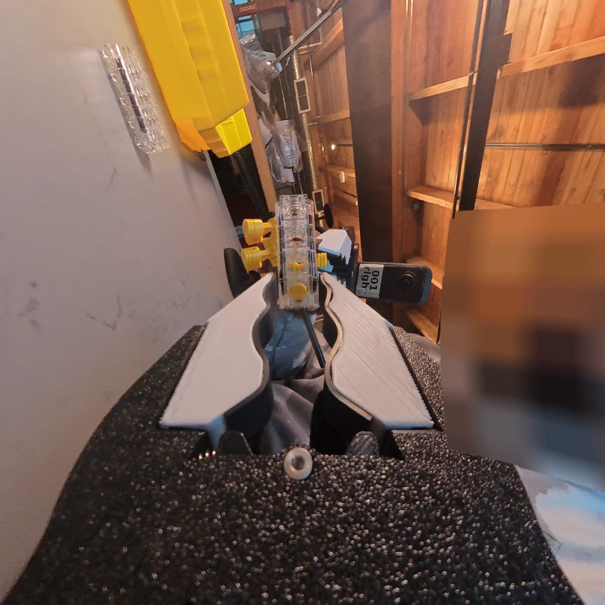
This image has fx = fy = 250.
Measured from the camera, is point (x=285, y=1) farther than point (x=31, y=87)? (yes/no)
yes

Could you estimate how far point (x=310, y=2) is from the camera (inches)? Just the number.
191

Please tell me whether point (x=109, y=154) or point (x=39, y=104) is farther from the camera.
point (x=109, y=154)

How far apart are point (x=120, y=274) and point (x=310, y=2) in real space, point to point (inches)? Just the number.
293

